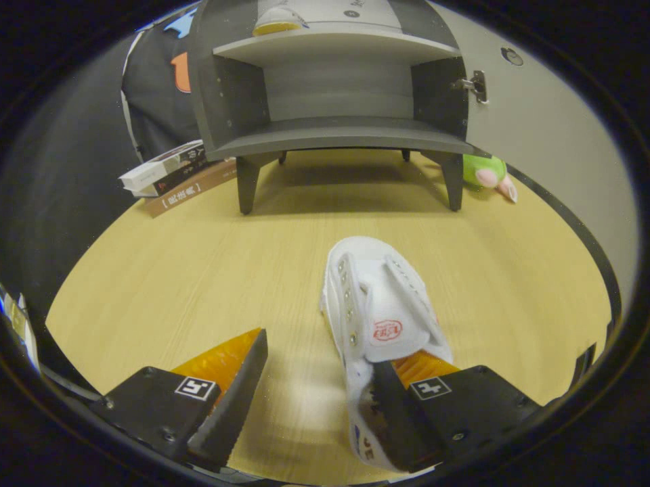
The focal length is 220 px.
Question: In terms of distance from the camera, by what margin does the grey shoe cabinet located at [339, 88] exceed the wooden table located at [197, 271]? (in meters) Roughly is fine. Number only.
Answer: 0.14

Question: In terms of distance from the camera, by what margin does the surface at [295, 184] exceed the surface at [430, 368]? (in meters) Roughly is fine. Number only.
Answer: 0.32

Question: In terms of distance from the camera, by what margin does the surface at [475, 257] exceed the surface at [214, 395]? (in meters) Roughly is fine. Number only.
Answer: 0.17

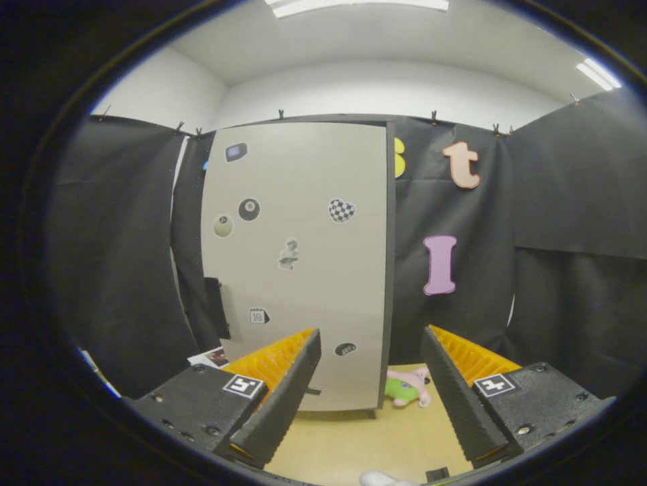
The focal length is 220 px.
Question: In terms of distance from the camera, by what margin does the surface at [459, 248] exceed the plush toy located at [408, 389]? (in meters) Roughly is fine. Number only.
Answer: 0.32

